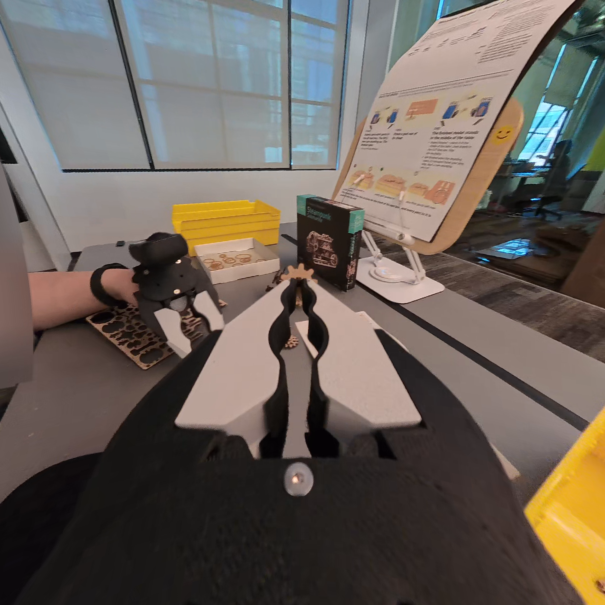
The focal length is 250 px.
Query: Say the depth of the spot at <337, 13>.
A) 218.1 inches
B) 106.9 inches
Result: B
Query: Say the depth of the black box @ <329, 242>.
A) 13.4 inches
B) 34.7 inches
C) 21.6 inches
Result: C
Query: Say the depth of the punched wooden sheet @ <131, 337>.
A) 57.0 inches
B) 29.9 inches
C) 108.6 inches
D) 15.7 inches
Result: D
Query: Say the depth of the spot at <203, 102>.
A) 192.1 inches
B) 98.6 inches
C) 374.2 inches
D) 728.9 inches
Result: B
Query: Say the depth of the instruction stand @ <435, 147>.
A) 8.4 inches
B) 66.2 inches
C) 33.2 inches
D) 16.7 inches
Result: D
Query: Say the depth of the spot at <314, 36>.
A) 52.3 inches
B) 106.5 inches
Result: B
